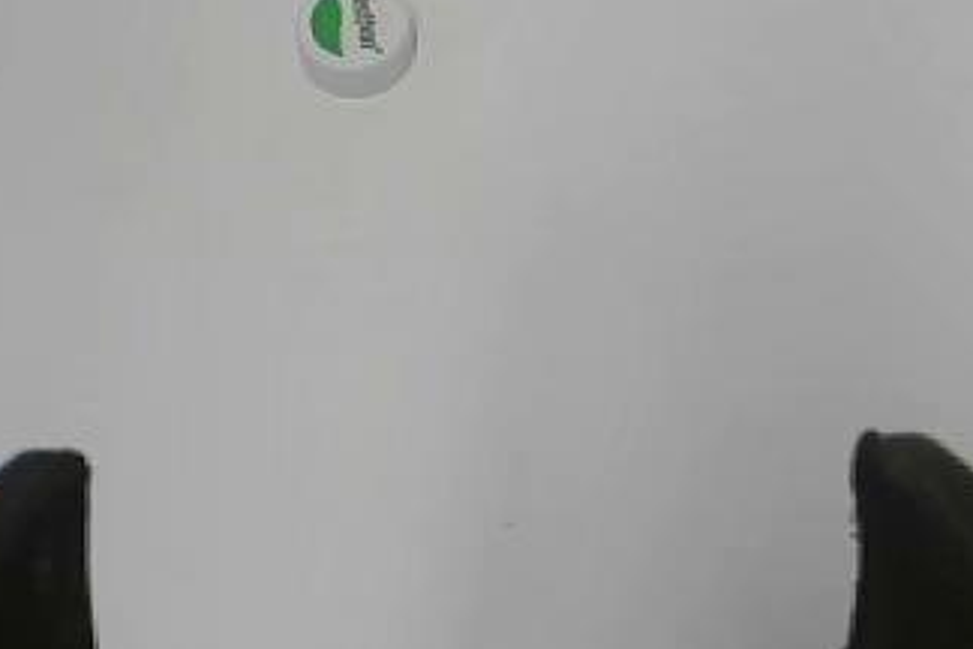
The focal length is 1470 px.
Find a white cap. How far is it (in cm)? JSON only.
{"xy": [352, 28], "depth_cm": 38.3}
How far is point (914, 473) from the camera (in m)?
0.108
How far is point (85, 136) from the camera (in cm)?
38.7
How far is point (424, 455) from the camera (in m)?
0.345
